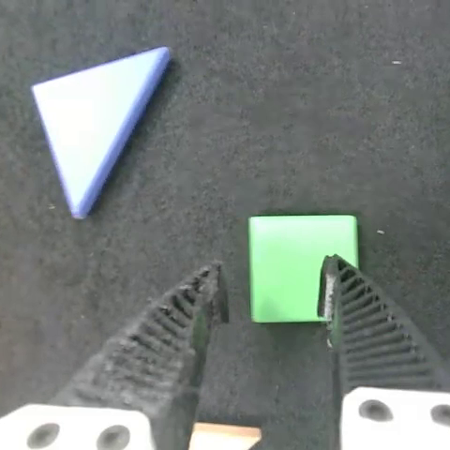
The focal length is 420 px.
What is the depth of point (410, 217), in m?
0.153
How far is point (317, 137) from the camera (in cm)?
15.5
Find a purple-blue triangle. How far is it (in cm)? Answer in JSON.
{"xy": [90, 108], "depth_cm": 14.6}
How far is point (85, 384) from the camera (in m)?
0.085
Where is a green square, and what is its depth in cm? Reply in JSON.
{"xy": [290, 246], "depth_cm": 14.4}
